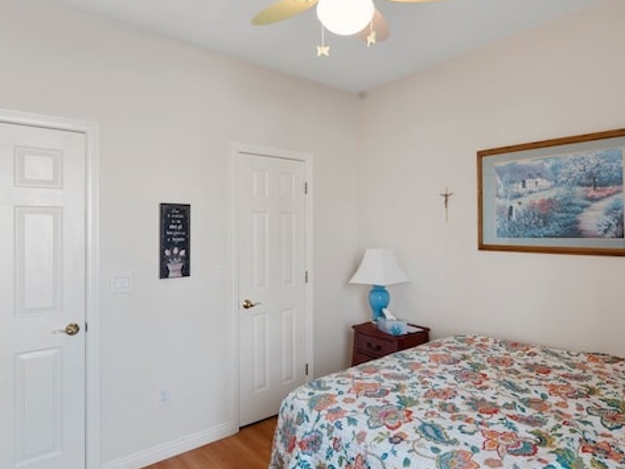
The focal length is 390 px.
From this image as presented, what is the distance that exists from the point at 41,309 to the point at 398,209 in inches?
96.7

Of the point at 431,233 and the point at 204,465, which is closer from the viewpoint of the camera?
the point at 204,465

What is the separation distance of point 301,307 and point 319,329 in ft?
0.89

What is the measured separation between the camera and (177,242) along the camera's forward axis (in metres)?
2.58

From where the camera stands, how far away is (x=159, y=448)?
2543 millimetres

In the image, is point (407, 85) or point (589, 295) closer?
point (589, 295)

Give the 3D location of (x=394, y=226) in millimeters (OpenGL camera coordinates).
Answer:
(698, 69, -3250)

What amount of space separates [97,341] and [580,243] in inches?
110

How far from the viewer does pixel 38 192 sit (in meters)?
2.18

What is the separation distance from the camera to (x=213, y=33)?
8.08ft

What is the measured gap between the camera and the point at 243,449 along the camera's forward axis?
264cm

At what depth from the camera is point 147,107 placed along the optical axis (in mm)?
2465

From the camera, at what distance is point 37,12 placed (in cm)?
215

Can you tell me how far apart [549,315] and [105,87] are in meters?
2.94

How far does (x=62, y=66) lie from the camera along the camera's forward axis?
7.27ft

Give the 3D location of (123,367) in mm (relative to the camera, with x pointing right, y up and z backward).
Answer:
(-1103, -783, -2410)

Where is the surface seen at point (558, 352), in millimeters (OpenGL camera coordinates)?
(1362, -649, -2086)

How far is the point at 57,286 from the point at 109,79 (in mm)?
1200

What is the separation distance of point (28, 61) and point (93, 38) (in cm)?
35

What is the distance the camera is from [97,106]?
2.31 m

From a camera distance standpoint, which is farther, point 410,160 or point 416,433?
point 410,160

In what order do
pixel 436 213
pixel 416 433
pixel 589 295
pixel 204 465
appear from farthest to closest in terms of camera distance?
pixel 436 213
pixel 204 465
pixel 589 295
pixel 416 433

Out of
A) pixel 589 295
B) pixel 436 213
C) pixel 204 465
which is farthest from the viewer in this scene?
pixel 436 213
